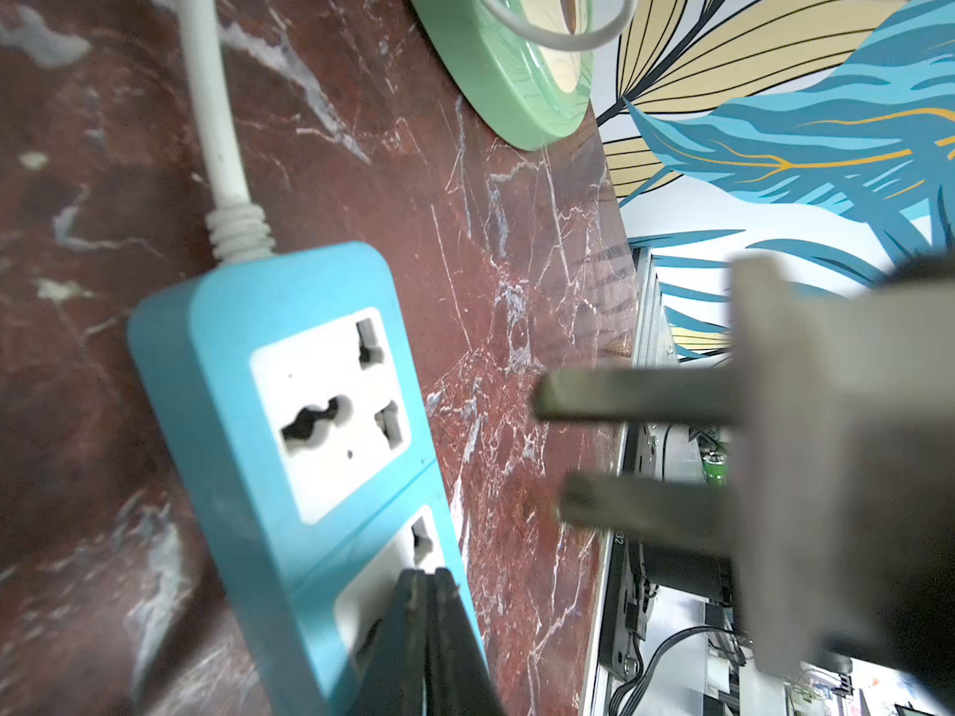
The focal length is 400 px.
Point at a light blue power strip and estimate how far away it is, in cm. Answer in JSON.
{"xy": [202, 326], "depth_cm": 6.5}
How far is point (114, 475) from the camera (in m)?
0.080
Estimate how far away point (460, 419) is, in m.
0.172
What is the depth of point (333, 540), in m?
0.081
